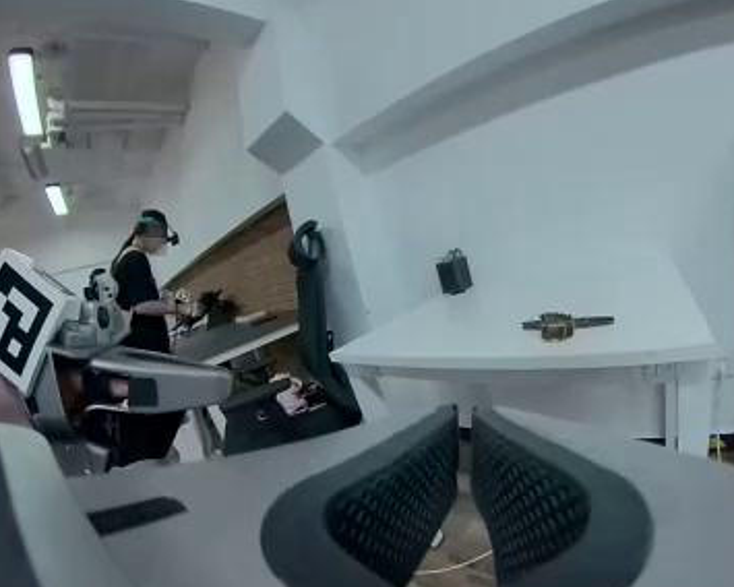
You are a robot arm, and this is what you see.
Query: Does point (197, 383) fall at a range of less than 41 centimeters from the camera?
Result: yes
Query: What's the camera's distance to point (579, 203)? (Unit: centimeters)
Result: 86.9 centimeters
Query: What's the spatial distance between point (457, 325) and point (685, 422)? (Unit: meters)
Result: 0.584 meters
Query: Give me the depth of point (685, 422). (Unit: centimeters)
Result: 33.3 centimeters
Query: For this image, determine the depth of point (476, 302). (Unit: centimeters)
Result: 100.6 centimeters
